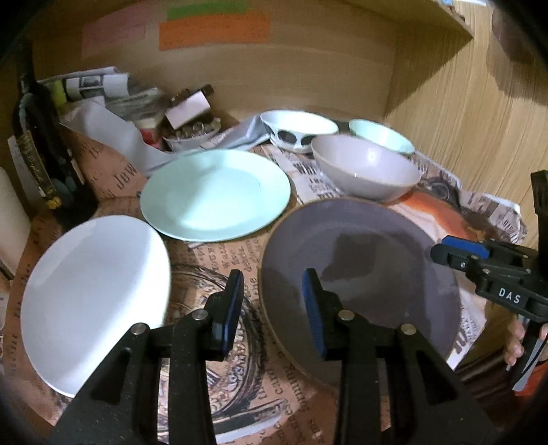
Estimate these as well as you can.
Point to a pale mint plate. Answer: (216, 195)
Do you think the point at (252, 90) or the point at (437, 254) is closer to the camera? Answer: the point at (437, 254)
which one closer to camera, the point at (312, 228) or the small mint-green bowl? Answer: the point at (312, 228)
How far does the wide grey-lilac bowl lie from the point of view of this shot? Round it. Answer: approximately 12 inches
